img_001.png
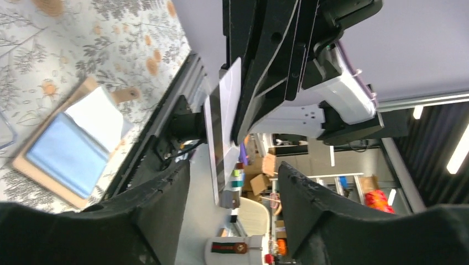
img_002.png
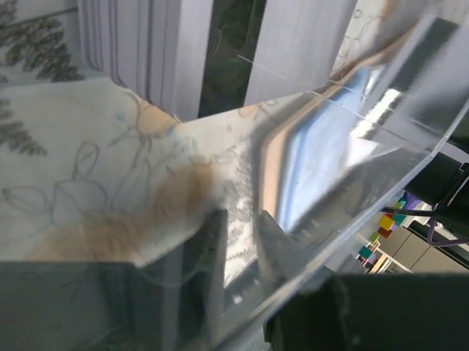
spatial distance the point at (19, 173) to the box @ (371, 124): 7.0 inches
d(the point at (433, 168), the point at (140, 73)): 15.3 inches
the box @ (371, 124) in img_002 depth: 7.4 inches
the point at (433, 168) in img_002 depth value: 14.1 inches
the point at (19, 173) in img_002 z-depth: 2.9 inches
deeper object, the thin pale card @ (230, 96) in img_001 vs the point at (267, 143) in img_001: The point at (267, 143) in img_001
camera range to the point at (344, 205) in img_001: 3.1 inches
